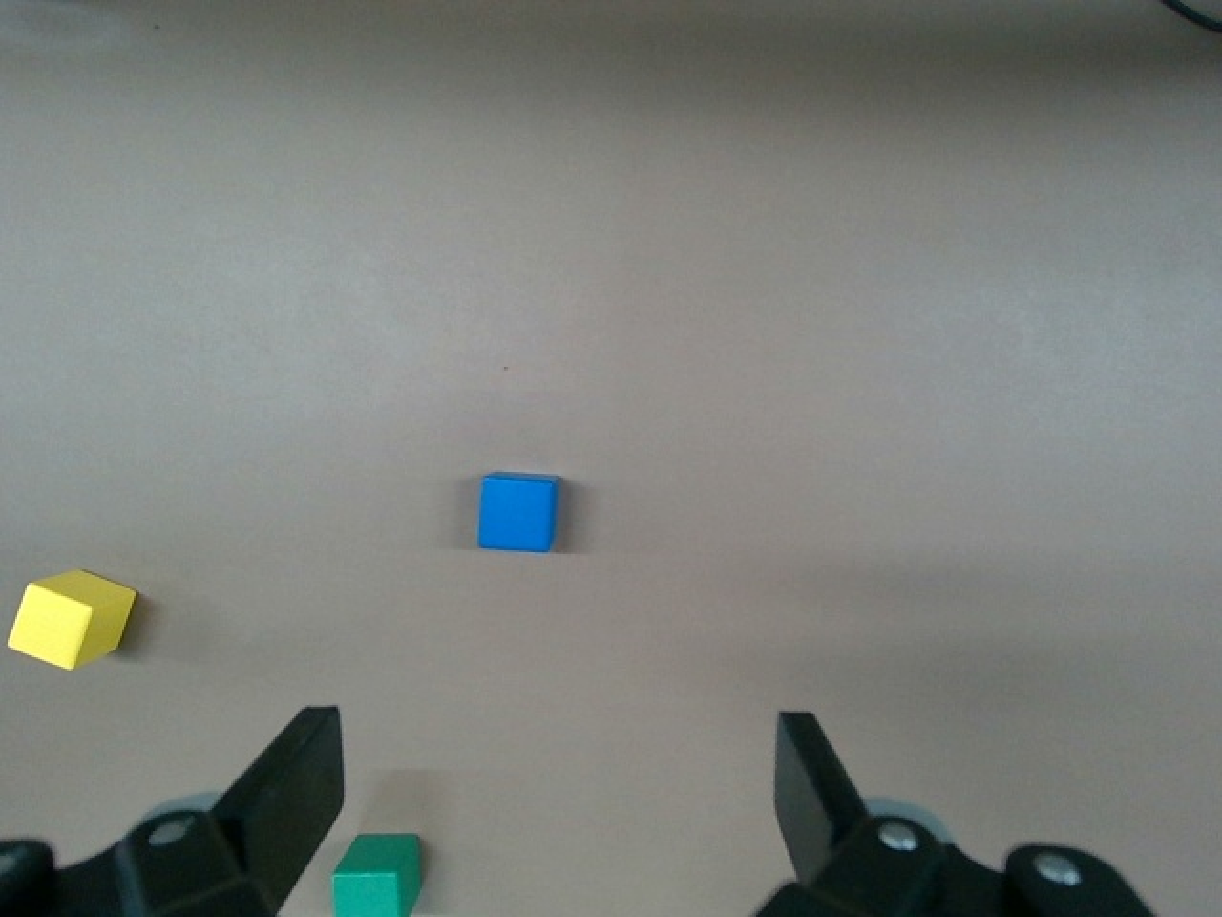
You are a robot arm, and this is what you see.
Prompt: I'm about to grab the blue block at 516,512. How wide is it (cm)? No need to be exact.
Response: A gripper closing on the blue block at 516,512 needs an opening of about 6 cm.

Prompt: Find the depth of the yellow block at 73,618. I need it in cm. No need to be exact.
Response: Relative to the camera, the yellow block at 73,618 sits at a depth of 51 cm.

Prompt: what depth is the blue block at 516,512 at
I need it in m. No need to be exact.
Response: The depth of the blue block at 516,512 is 0.51 m.

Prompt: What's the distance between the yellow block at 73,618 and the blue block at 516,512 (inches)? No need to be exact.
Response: Measured in 3D, the distance from the yellow block at 73,618 to the blue block at 516,512 is 13 in.

